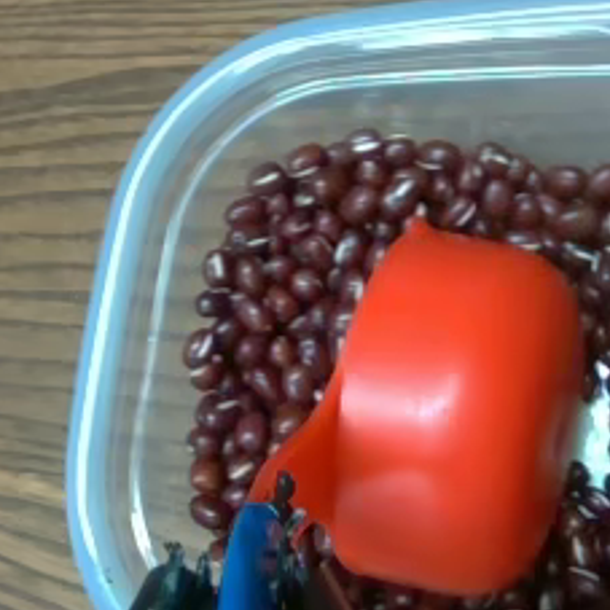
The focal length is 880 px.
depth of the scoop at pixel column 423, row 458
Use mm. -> About 133 millimeters.
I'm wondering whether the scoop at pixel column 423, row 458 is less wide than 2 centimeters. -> no
